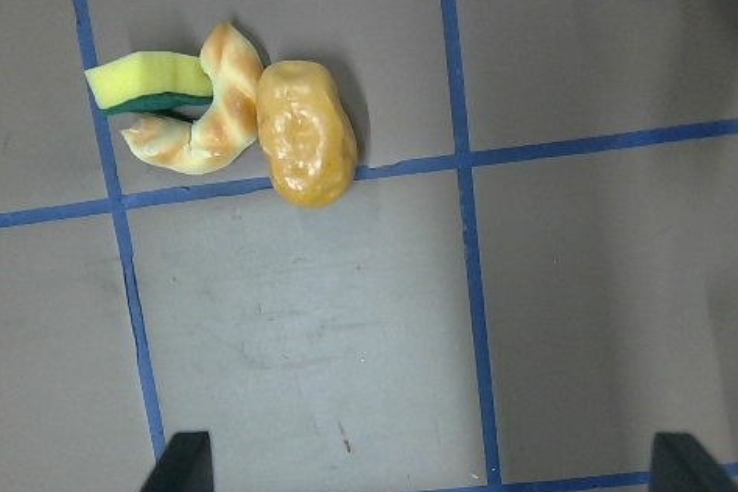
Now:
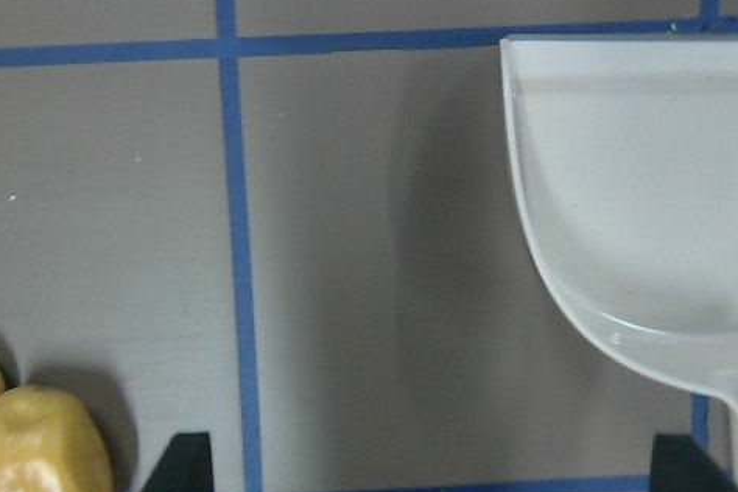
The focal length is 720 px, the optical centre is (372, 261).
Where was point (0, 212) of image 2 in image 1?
out of view
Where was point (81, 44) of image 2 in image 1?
out of view
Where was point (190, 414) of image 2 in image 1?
[410, 87]
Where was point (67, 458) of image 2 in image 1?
[327, 108]
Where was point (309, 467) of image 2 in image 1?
[506, 125]
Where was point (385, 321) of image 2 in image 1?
out of view
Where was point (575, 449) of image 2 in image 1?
[730, 94]
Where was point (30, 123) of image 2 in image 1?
out of view
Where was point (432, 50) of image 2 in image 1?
out of view
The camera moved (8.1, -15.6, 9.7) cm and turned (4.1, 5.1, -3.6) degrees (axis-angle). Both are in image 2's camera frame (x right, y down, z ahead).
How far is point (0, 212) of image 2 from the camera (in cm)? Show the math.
Match in image 1: out of view, so can't triangulate
Depth by eye ≈ 36.2 cm
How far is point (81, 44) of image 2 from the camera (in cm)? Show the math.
Match in image 1: out of view, so can't triangulate
Depth by eye ≈ 35.6 cm
